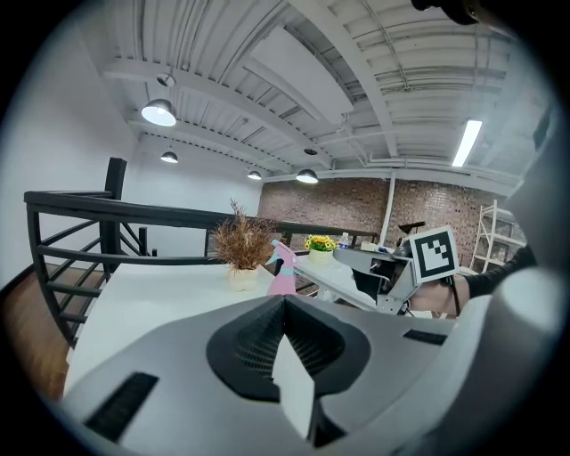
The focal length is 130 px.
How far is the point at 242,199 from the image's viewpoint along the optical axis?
244.52 inches

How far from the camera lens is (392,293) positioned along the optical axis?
173mm

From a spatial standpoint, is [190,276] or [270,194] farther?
[270,194]

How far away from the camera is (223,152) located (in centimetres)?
496.2

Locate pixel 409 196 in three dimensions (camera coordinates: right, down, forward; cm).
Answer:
(405.6, -104.4, 343.4)

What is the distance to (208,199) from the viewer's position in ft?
16.922

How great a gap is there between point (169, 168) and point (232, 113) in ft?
10.666

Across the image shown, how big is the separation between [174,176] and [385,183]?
768.1 centimetres

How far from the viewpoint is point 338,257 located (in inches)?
9.53

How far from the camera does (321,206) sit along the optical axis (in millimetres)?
5309

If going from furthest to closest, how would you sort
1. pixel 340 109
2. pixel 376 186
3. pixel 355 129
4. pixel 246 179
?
pixel 246 179 → pixel 376 186 → pixel 355 129 → pixel 340 109

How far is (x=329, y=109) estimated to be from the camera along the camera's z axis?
2.019 meters

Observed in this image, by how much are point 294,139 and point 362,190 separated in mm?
2968

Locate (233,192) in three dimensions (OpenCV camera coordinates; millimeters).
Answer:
(-2389, -1626, 5848)

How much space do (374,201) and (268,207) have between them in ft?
15.942

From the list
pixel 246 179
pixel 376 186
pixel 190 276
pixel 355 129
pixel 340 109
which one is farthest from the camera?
pixel 246 179

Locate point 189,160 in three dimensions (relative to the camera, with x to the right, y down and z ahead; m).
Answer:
(-3.762, -2.634, 4.260)

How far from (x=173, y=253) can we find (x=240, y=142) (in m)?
4.824

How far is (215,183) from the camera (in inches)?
204.55

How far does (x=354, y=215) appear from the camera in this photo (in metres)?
4.584

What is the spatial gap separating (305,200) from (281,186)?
5.013ft

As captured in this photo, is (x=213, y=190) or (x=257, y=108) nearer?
(x=257, y=108)

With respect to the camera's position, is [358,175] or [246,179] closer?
[358,175]
